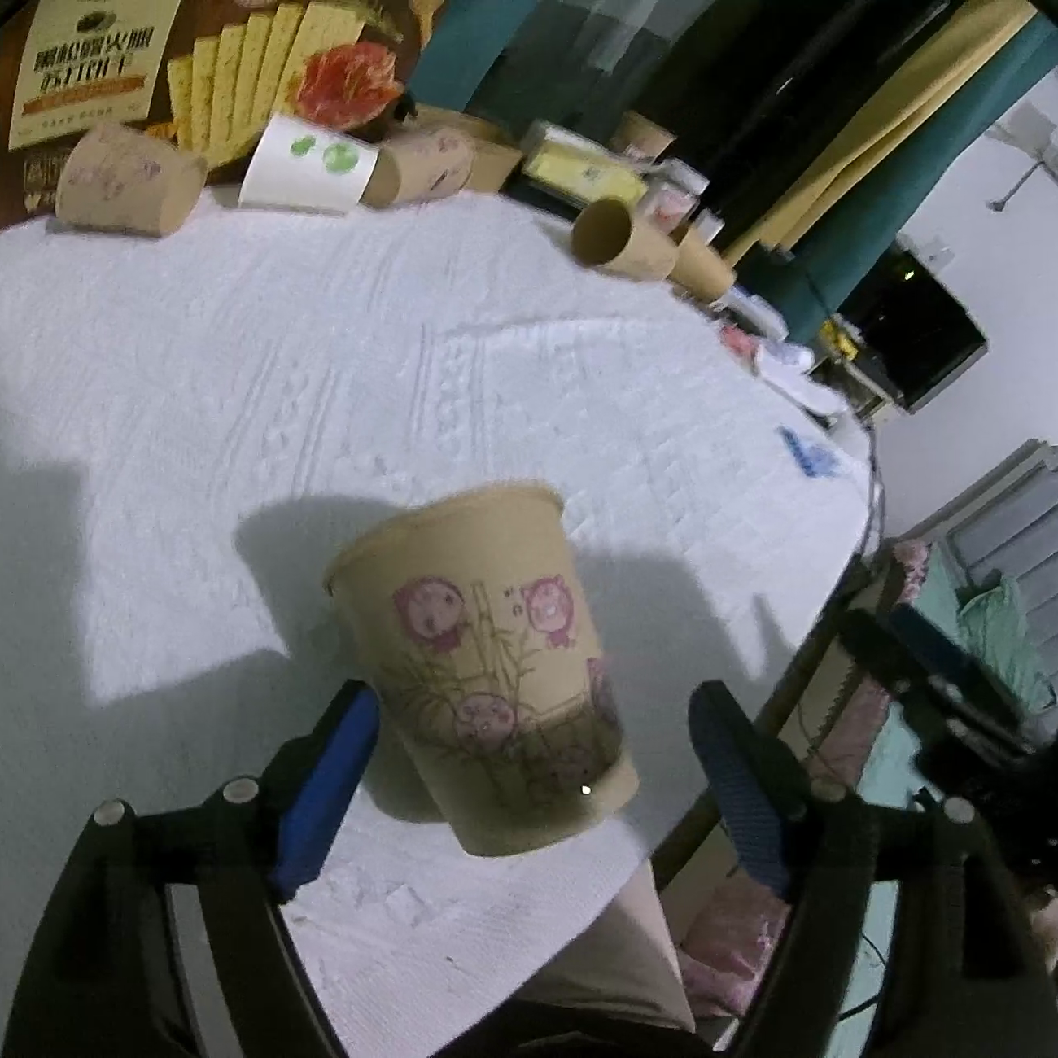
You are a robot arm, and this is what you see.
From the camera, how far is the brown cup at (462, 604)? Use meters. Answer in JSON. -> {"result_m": 0.107}
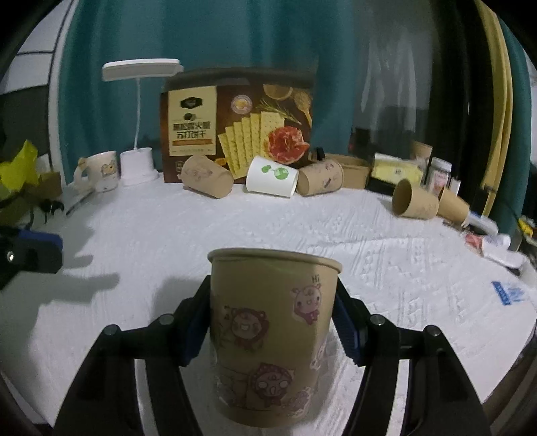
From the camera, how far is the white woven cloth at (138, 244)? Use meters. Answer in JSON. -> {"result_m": 0.227}
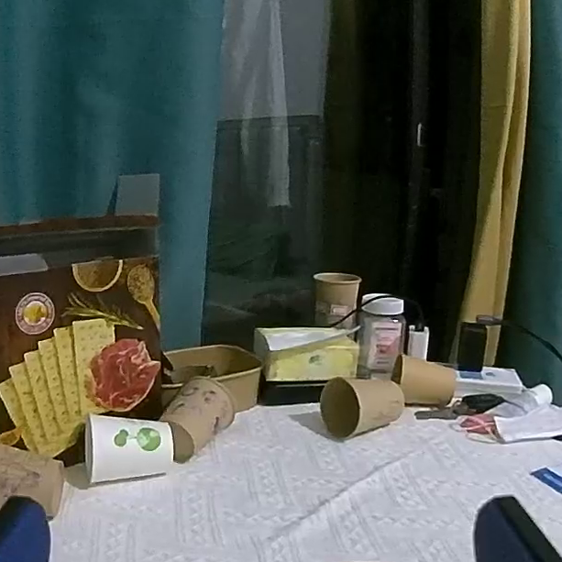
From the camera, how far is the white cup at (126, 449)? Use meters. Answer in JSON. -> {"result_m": 0.528}
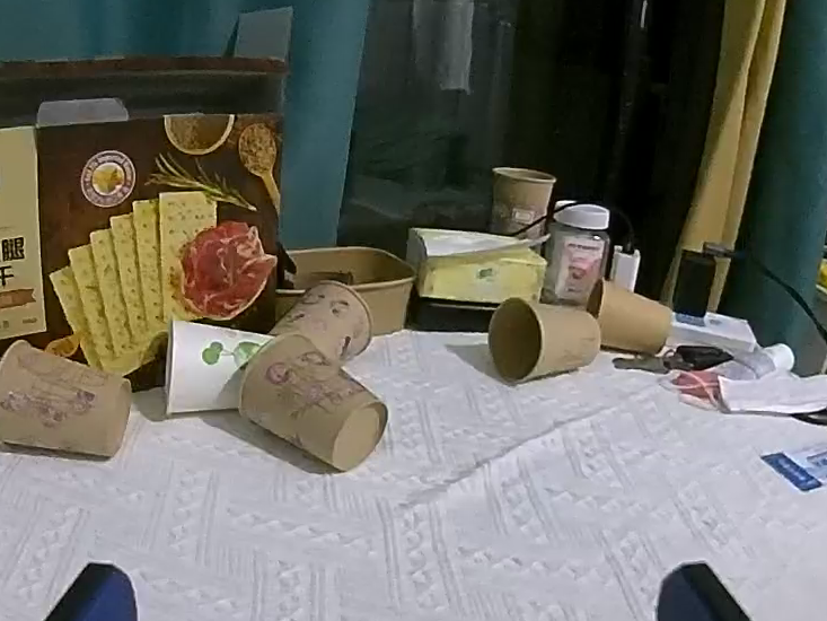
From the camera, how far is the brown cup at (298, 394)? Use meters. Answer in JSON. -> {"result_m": 0.445}
